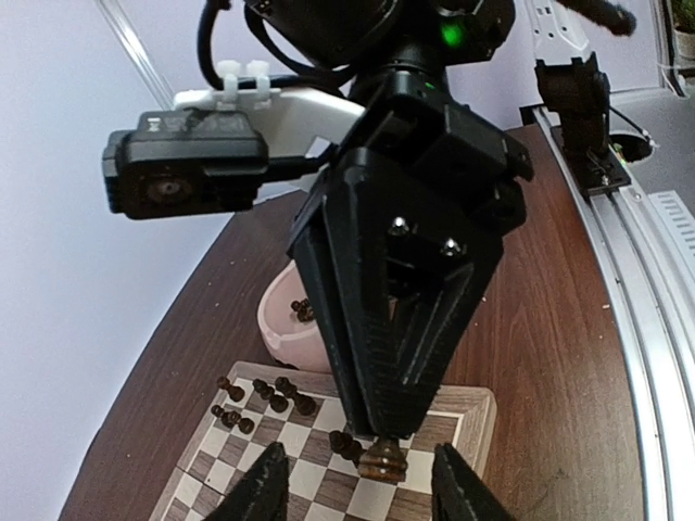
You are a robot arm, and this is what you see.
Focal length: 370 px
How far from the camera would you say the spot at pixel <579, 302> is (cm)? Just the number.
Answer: 28.9
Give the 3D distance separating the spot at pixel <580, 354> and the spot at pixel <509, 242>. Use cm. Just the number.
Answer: 16.4
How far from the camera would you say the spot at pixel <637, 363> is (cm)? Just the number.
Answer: 22.2
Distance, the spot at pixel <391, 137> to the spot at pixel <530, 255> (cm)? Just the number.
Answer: 29.5
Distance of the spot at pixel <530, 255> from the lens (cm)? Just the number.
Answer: 35.6
